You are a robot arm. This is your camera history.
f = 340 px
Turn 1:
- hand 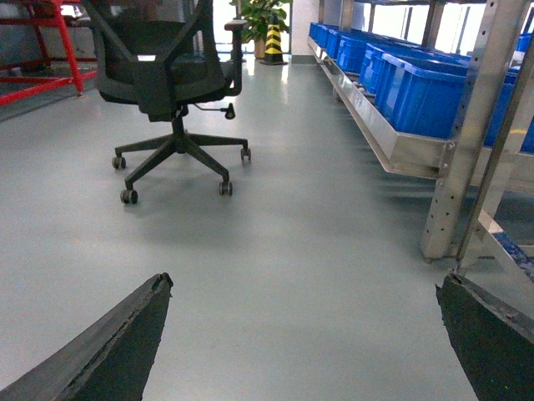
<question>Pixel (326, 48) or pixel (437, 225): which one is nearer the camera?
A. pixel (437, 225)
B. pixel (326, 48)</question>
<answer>A</answer>
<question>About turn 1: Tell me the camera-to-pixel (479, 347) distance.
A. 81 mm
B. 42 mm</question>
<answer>A</answer>
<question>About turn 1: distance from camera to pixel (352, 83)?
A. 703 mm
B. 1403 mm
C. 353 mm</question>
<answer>B</answer>
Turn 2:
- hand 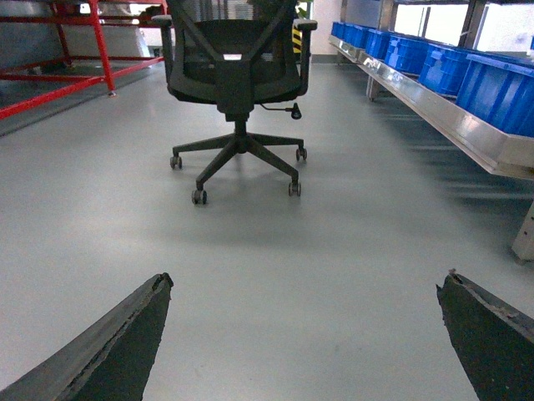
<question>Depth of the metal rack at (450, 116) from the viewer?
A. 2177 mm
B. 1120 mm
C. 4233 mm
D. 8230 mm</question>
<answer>B</answer>
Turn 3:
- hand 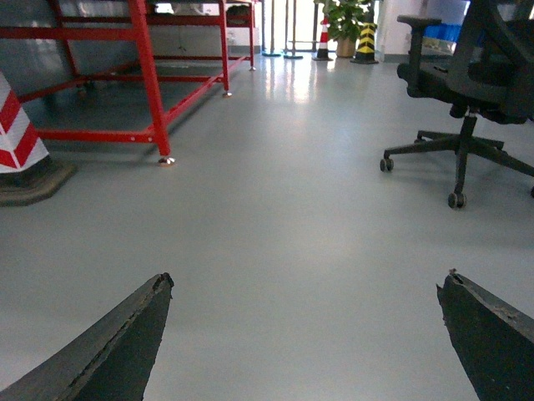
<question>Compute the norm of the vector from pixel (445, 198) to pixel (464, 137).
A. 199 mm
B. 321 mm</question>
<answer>B</answer>
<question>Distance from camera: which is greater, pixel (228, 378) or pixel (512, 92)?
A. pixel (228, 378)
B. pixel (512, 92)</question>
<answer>B</answer>
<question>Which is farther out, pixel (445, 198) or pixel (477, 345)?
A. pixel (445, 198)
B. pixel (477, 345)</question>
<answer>A</answer>
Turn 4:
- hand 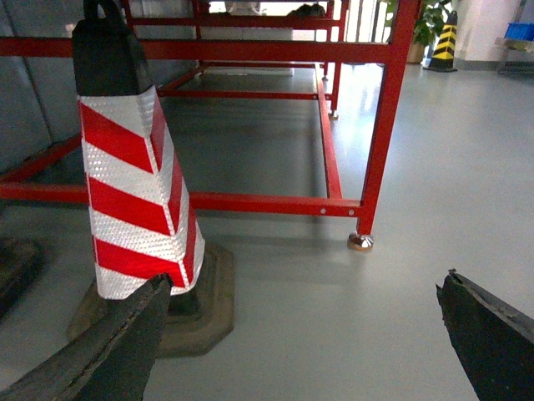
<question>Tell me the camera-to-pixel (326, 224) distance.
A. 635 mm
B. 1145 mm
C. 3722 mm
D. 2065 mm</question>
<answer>B</answer>
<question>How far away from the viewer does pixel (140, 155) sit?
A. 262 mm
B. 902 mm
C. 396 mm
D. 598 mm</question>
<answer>D</answer>
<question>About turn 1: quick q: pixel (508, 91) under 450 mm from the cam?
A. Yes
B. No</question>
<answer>B</answer>
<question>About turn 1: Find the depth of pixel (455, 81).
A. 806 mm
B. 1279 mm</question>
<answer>A</answer>
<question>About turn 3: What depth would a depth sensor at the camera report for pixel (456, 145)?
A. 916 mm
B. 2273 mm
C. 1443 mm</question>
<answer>C</answer>
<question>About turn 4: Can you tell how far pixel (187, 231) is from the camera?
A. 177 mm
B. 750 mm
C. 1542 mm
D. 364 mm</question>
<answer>B</answer>
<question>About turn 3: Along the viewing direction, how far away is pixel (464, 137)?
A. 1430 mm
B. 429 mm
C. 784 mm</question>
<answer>A</answer>
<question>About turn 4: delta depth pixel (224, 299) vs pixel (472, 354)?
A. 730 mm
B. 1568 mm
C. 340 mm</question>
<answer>A</answer>
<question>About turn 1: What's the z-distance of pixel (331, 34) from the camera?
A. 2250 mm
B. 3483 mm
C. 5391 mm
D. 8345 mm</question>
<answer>A</answer>
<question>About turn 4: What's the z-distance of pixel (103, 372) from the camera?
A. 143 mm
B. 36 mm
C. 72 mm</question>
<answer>C</answer>
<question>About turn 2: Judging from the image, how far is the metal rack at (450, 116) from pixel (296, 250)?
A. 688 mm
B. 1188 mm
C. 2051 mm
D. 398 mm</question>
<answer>A</answer>
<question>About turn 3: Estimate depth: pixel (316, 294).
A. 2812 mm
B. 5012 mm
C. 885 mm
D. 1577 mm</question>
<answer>C</answer>
